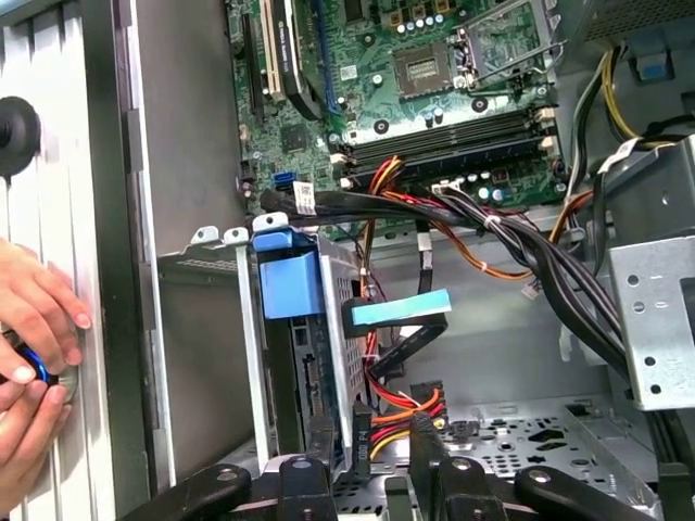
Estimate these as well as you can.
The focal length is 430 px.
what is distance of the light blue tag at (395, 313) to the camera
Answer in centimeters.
~15 centimetres
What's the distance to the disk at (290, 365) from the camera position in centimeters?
~20 centimetres
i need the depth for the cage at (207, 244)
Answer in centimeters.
~21 centimetres
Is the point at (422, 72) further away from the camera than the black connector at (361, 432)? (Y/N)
Y
